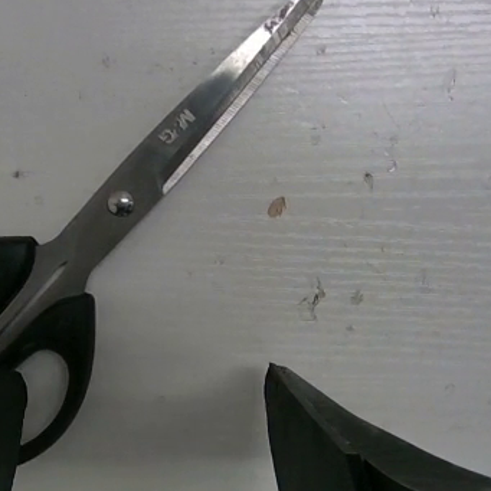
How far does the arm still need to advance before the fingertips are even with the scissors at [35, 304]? 20 mm
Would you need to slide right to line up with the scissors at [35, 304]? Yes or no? no
